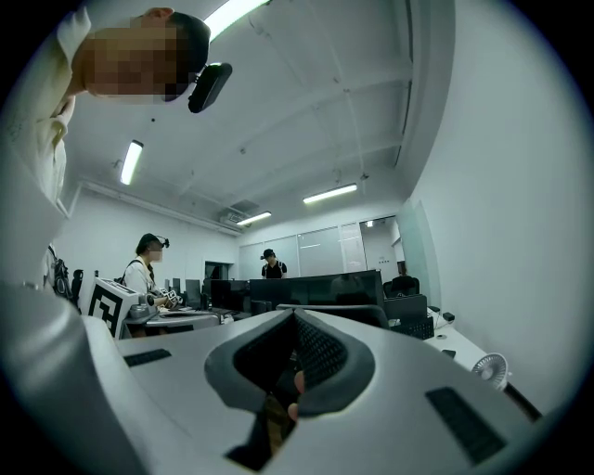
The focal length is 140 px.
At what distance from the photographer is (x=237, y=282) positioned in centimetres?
131.3

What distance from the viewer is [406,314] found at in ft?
2.117
